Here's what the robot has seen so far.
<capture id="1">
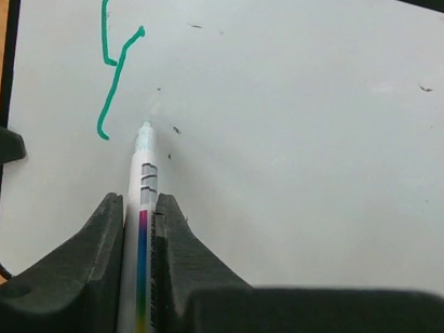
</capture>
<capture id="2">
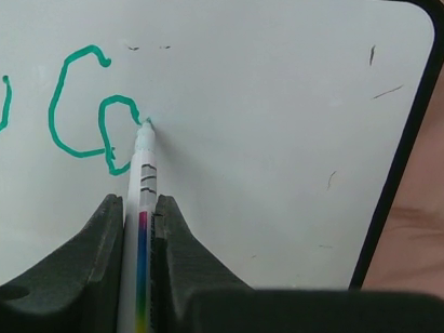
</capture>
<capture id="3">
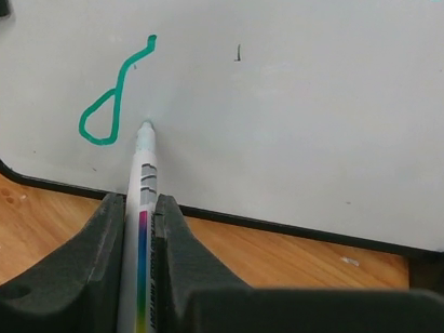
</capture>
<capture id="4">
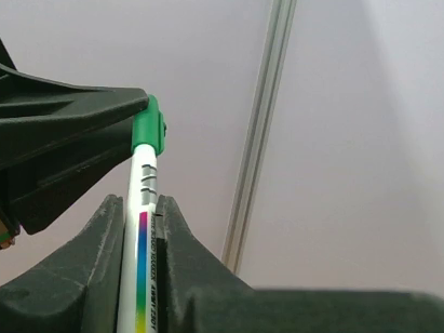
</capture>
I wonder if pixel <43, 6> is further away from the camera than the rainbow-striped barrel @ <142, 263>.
Yes
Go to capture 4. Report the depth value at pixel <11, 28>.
58.1 cm
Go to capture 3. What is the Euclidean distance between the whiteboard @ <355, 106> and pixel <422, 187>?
5.2 cm
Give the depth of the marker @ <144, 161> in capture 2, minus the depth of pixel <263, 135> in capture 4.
-74.7 cm
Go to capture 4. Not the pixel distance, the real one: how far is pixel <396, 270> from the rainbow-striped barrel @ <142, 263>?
71.7 cm
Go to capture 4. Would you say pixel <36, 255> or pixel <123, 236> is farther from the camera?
Pixel <36, 255>
